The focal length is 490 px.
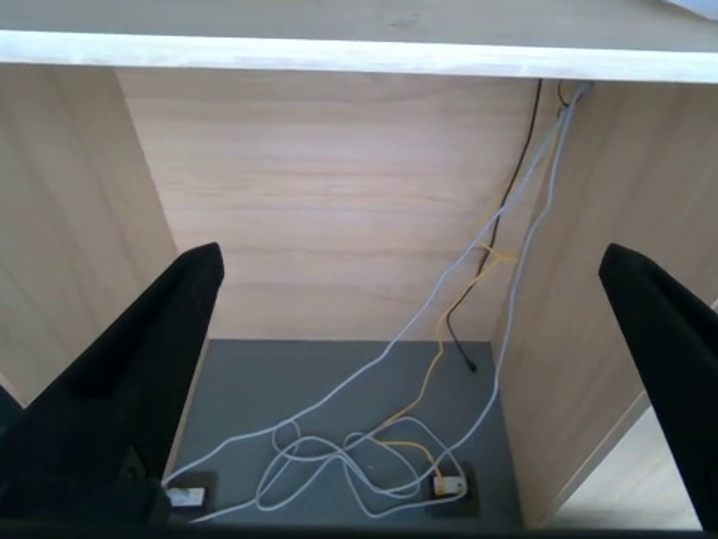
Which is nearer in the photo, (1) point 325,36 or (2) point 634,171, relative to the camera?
(1) point 325,36

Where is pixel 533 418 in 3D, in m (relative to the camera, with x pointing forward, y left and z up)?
(1.024, -0.367, -0.313)

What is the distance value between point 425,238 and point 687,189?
22.84 inches

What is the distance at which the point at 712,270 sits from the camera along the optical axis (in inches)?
20.76

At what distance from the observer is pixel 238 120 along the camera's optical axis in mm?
913

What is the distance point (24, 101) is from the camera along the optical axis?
0.651 meters

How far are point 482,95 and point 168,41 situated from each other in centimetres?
72.5

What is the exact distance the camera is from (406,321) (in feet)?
4.254

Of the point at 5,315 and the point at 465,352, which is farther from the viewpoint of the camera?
the point at 465,352

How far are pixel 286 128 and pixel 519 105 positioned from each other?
0.417 meters

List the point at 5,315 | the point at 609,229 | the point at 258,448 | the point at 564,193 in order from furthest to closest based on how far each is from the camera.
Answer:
the point at 258,448 → the point at 564,193 → the point at 609,229 → the point at 5,315

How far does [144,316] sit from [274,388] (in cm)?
122.0

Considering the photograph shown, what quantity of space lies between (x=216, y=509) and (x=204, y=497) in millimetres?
38

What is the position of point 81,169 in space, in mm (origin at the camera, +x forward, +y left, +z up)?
(771, 410, 147)

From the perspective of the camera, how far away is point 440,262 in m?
1.147

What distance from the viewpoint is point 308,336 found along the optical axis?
1.348 metres

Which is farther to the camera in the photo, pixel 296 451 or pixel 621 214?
pixel 296 451

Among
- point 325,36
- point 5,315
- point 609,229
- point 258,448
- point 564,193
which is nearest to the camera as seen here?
point 325,36

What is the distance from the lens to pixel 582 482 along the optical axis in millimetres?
810

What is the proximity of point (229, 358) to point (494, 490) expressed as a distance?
0.730m

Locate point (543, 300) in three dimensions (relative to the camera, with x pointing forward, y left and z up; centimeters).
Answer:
(96.9, -36.6, -6.3)

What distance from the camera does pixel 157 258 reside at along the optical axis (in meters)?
1.030

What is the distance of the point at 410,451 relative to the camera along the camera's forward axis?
115.5cm
